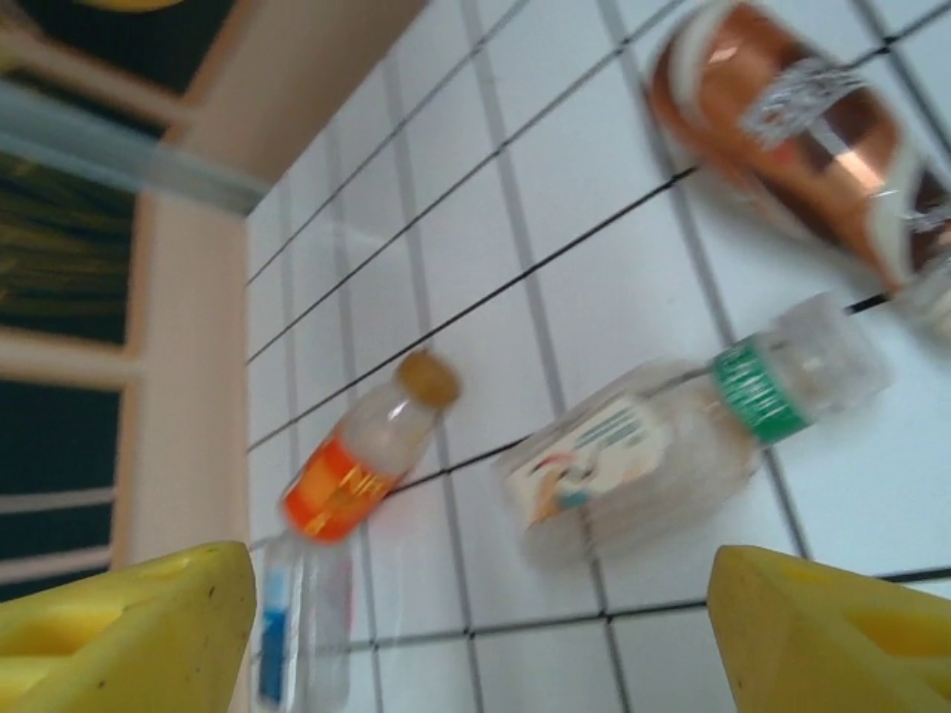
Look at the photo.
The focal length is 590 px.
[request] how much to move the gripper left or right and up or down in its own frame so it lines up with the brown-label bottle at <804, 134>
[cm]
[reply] Shift 11.6 centimetres to the right and 5.2 centimetres up.
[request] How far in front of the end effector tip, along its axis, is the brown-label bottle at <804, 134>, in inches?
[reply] Close to 6.0 inches.
